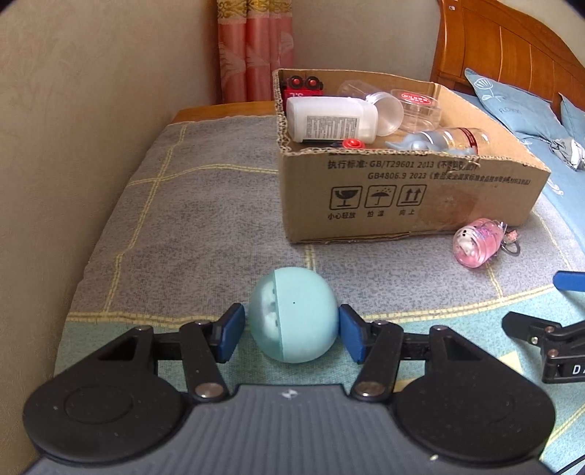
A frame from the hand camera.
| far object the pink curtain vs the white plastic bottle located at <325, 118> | the pink curtain |
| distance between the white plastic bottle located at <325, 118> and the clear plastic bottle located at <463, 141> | 13.8 centimetres |
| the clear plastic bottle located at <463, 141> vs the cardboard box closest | the cardboard box |
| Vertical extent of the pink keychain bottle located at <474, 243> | 2.9 centimetres |
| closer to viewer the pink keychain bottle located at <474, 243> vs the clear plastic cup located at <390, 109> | the pink keychain bottle |
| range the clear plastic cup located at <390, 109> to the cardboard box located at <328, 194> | 18.7 centimetres |
